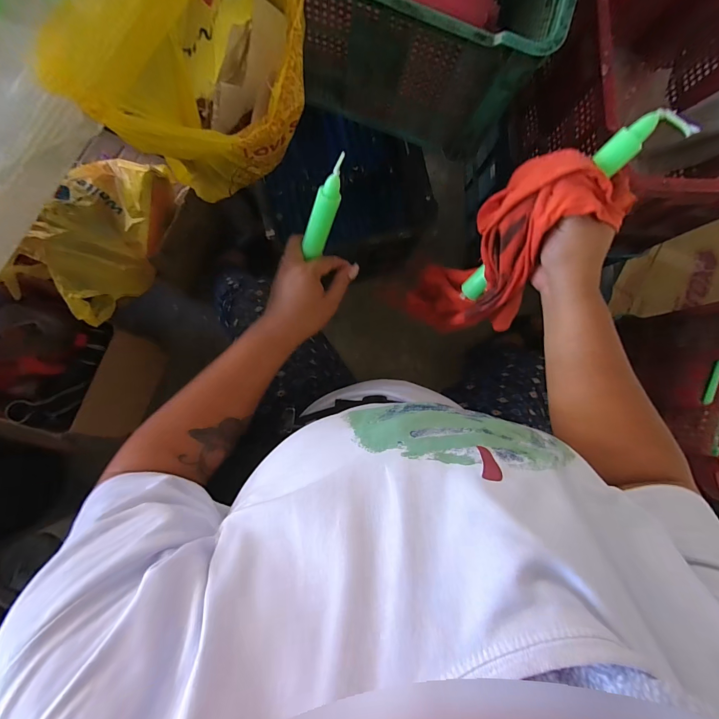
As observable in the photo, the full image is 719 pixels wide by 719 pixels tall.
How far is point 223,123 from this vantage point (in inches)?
21.56

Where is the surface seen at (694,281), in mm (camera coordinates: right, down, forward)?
(966, -224, 1016)

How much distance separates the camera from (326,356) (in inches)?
22.47

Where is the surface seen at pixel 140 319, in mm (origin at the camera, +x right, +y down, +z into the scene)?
(-587, -107, 958)

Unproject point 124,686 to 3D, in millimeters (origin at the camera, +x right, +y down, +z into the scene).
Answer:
(-91, 127, 139)

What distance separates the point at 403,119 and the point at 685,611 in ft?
2.813

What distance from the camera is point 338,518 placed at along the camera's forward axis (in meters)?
0.187

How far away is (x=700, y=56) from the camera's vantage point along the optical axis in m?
0.753

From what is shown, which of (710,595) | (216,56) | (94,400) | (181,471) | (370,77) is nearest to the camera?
(710,595)

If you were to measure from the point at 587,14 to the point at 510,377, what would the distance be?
0.621 meters

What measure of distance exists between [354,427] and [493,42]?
0.609 metres

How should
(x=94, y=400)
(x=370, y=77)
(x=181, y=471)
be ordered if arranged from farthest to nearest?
(x=94, y=400)
(x=370, y=77)
(x=181, y=471)

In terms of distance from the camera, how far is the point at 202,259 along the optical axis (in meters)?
1.030

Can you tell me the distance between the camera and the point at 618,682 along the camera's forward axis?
125 mm

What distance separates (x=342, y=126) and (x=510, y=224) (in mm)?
767

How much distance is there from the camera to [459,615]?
0.479ft

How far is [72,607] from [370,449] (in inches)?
6.36

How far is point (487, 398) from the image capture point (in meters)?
0.560

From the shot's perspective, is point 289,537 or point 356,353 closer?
point 289,537

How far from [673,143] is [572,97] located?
1.036ft

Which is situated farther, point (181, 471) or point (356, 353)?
point (356, 353)

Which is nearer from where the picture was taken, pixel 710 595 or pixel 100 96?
pixel 710 595

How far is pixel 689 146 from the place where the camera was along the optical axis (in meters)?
0.749
